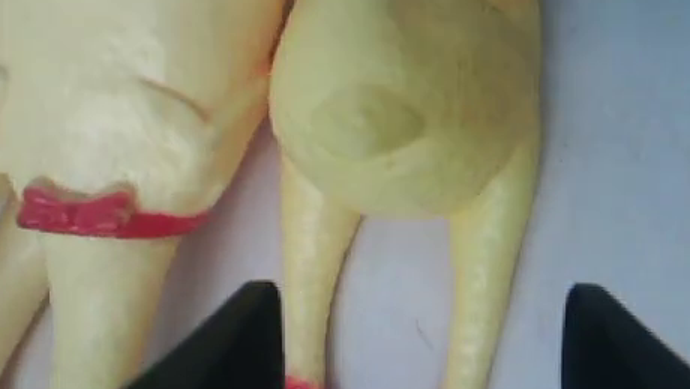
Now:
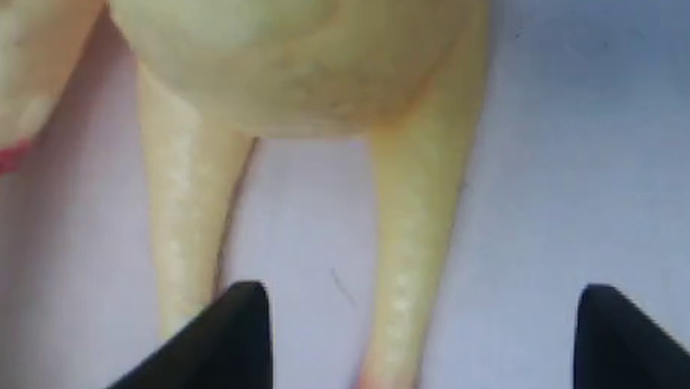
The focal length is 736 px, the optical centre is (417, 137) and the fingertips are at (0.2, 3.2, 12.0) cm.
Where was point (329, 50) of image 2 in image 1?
[418, 157]
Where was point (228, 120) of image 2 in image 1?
[345, 202]
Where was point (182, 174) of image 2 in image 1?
[308, 240]
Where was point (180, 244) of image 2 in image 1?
[305, 292]
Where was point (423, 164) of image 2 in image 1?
[486, 241]
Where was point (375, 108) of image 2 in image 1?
[451, 197]
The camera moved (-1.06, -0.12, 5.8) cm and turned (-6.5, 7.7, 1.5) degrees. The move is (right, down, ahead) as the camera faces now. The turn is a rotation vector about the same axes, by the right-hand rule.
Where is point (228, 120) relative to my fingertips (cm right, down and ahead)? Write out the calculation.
Same point in image 1: (345, 202)
Lens distortion: small, but the shift is too small to rely on once the turn is undone
Estimated depth ≈ 15.7 cm
Right of the camera = (x - centre x) · depth / focal length = (228 - 417) · 15.7 / 736 = -4.0 cm
Down from the camera = (y - centre y) · depth / focal length = (120 - 137) · 15.7 / 736 = -0.4 cm
From the fingertips = (right, down, depth) - fingertips = (-4.0, -0.4, 15.7) - (0.2, 3.2, 12.0) = (-4.2, -3.6, 3.7) cm
Between the fingers? no
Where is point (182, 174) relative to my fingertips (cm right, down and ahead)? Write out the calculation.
Same point in image 1: (308, 240)
Lens distortion: small, but the shift is too small to rely on once the turn is undone
Estimated depth ≈ 18.5 cm
Right of the camera = (x - centre x) · depth / focal length = (182 - 417) · 18.5 / 736 = -5.9 cm
Down from the camera = (y - centre y) · depth / focal length = (174 - 137) · 18.5 / 736 = 0.9 cm
From the fingertips = (right, down, depth) - fingertips = (-5.9, 0.9, 18.5) - (0.2, 3.2, 12.0) = (-6.1, -2.3, 6.5) cm
Between the fingers? no
